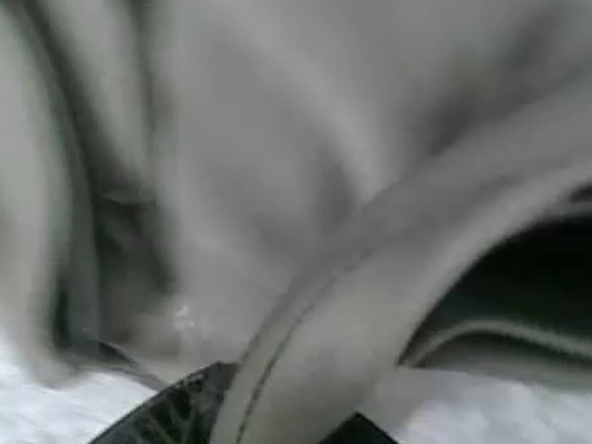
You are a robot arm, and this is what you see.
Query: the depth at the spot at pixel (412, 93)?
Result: 6.6 in
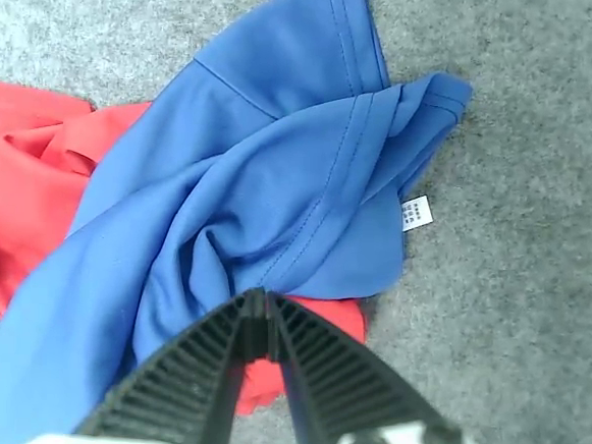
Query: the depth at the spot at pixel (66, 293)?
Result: 7.7 in
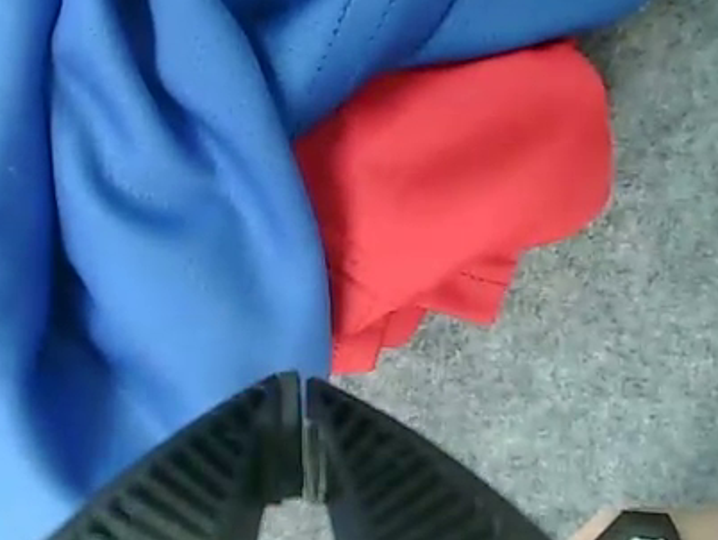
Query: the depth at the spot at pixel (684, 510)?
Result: 9.3 in
